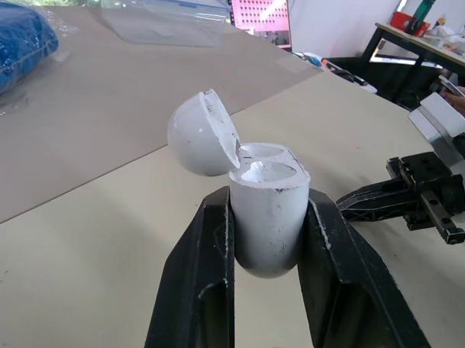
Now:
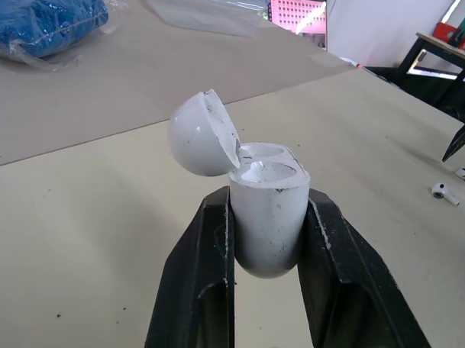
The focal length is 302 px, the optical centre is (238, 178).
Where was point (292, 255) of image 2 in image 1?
on the gripper
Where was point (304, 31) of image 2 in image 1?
[266, 29]
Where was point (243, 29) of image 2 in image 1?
[205, 39]
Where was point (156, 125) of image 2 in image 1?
[121, 169]
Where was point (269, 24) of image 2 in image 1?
[233, 30]
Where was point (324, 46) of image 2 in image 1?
[288, 42]
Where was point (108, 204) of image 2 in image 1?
[76, 277]
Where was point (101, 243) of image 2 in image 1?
[70, 329]
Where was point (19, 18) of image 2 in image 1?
out of view
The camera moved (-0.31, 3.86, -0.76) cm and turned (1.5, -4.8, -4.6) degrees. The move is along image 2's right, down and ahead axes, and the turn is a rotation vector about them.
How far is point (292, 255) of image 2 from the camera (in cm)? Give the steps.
In image 1: it moves with the camera, so can't triangulate
Depth by eye ≈ 7.7 cm
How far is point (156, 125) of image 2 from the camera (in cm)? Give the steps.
In image 1: (121, 169)
Lens distortion: small
With the camera's turn undone = (121, 169) rotated by (-1.5, 4.8, 4.6) degrees = (150, 169)
Shift in y = 169 − 125 = 44 px
Pixels from centre = 169 − 178 = -9 px
Depth = (focal length × move down − pixels from centre × move ahead) / shift = (302 × 3.86 − (-9) × (-0.76)) / 44 = (1165.72 − 6.84) / 44 = 1158.88 / 44 = 26.3 cm
